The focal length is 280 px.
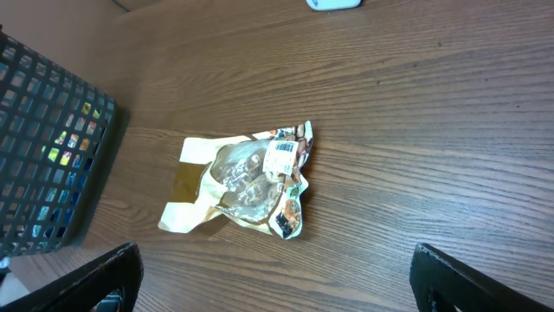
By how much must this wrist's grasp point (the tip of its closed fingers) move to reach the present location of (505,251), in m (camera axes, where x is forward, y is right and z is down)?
(0.149, 0.203, 0.051)

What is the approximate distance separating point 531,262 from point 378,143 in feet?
0.56

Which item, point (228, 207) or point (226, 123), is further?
point (226, 123)

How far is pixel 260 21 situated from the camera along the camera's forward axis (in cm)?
51.9

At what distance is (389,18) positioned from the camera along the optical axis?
0.38 metres

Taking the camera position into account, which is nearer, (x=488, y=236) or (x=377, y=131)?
(x=488, y=236)

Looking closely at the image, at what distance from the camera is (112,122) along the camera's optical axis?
62.0cm

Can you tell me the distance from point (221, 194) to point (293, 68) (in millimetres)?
222

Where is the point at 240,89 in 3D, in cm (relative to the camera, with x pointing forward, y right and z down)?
(48.9, -5.9, -11.3)

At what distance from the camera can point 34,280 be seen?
26.10 inches

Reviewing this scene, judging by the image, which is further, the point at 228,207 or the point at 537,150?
the point at 228,207

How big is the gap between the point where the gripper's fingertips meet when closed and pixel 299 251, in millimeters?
264

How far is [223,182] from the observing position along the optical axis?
40.3 centimetres

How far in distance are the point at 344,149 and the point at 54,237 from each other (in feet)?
1.96

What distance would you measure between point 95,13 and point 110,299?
115.0cm

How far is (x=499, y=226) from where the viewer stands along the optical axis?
25.1 cm

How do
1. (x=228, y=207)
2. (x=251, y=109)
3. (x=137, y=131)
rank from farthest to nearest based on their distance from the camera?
(x=137, y=131)
(x=251, y=109)
(x=228, y=207)

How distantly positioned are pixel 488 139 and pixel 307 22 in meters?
0.31

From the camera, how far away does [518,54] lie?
0.28m

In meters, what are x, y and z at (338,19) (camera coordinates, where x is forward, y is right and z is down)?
(0.423, 0.098, -0.204)

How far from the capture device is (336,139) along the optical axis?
364 millimetres

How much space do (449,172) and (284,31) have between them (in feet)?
1.11

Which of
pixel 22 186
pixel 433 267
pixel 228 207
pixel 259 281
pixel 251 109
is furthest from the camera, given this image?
pixel 22 186

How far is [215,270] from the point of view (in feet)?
1.31

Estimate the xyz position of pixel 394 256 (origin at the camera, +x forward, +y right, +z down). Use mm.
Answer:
(288, 124, 105)

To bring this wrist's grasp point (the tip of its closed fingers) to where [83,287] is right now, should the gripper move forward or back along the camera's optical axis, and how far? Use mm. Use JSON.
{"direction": "back", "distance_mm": 27}

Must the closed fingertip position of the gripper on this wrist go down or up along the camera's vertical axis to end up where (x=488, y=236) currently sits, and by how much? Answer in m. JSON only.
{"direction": "down", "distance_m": 0.040}
